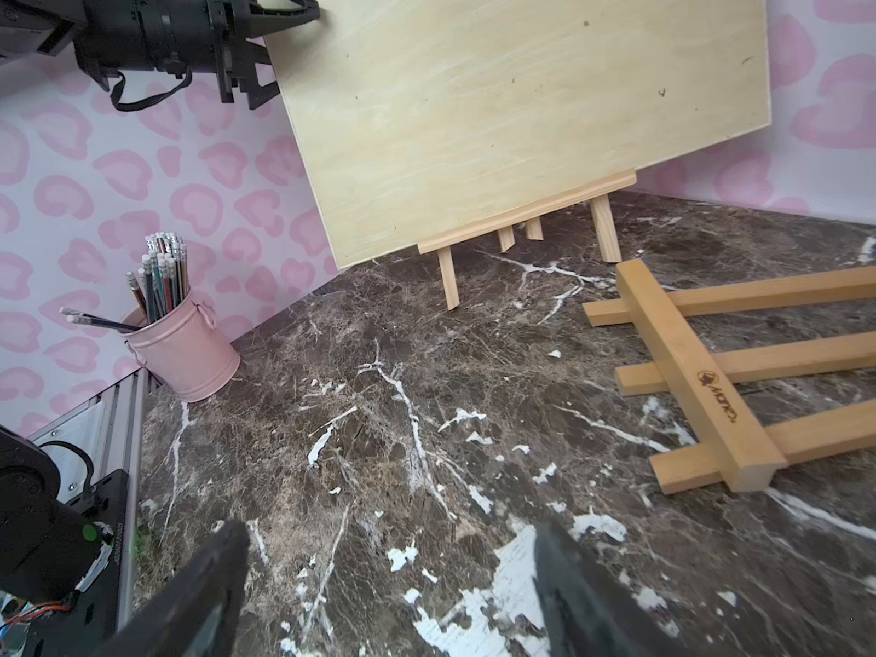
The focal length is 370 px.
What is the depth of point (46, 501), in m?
0.289
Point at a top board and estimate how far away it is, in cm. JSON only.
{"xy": [461, 108], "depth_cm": 37.3}
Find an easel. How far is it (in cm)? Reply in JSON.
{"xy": [742, 450], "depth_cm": 19.9}
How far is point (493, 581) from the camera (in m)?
0.232
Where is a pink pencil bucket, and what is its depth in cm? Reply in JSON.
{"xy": [180, 347], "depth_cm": 44.1}
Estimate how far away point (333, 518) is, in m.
0.298
